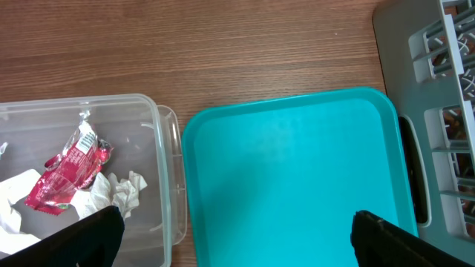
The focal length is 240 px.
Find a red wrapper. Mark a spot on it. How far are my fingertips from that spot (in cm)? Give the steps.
Where the fingertips would meet: at (235, 219), depth ≈ 9.5 cm
Red wrapper: at (73, 167), depth ≈ 29.8 cm
Ahead = object depth − fingertip depth = 29.8 − 9.5 = 20.3 cm
Right of the fingertips ≈ -20.5 cm
Down from the fingertips ≈ 0.9 cm
Total distance = √(ahead² + right² + down²) = √(20.3² + (-20.5)² + 0.9²) = 28.9 cm
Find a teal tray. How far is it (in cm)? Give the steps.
Location: (294, 159)
Edges: (188, 200), (405, 169)
Size in pixels = √((405 − 188)² + (200 − 169)²) = 219 px
Real size ≈ 30.3 cm
Distance from the camera = focal length × real size ÷ size in pixels = 240 × 30.3 ÷ 219 = 33.2 cm
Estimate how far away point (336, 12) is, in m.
0.361
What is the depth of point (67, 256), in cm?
6.6
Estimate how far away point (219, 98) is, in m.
0.346
